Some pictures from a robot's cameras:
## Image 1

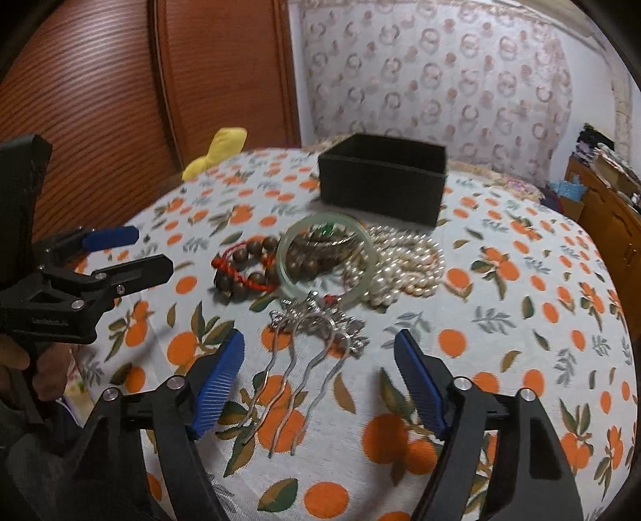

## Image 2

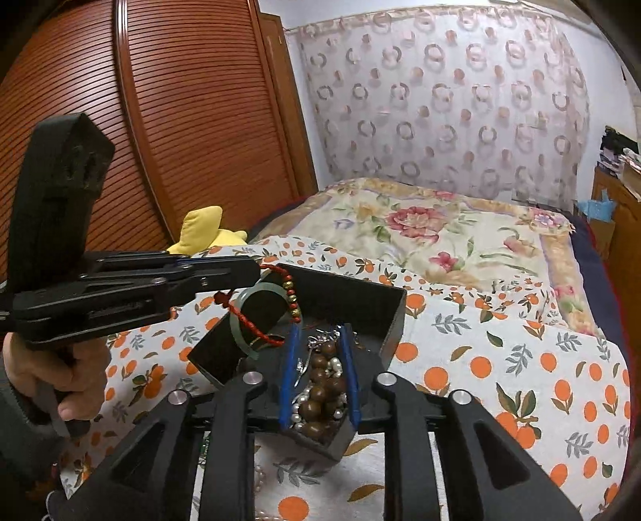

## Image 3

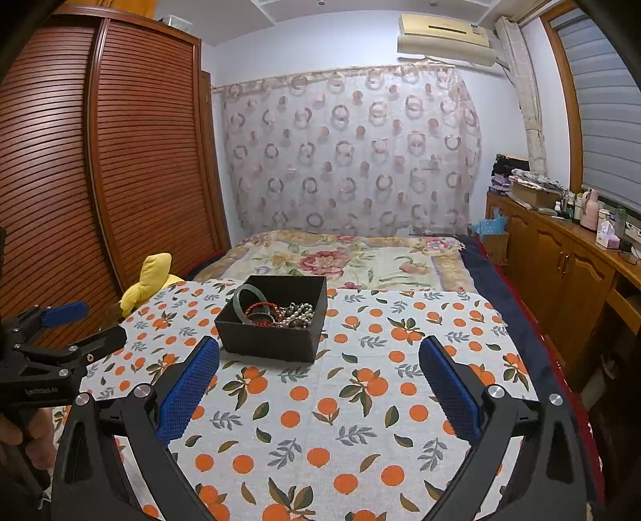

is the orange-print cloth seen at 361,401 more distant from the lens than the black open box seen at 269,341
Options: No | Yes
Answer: No
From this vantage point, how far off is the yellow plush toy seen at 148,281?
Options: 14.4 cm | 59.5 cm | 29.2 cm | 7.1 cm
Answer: 59.5 cm
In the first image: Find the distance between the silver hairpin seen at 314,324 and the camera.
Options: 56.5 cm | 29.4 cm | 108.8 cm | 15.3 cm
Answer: 15.3 cm
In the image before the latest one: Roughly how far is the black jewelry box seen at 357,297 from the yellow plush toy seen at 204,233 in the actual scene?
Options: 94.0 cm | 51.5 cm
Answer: 51.5 cm
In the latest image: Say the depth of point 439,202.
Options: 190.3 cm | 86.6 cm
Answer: 190.3 cm
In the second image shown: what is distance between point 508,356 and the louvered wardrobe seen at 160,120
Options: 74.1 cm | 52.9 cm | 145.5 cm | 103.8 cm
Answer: 103.8 cm
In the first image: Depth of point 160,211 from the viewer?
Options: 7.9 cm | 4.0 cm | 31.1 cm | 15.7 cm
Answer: 31.1 cm
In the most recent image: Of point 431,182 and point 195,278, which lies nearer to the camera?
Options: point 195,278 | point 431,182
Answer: point 195,278
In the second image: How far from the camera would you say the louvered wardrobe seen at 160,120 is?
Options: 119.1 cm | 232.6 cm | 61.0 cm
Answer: 61.0 cm
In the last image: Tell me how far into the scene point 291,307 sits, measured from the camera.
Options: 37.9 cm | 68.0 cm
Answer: 37.9 cm
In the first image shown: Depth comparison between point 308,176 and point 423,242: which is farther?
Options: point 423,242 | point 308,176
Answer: point 308,176
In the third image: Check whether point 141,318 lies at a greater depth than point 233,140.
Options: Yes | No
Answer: No
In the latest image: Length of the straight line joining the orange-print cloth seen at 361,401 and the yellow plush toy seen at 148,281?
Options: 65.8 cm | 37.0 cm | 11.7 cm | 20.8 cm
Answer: 65.8 cm
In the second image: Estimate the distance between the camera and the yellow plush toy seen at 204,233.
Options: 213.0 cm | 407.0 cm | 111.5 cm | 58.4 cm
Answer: 58.4 cm
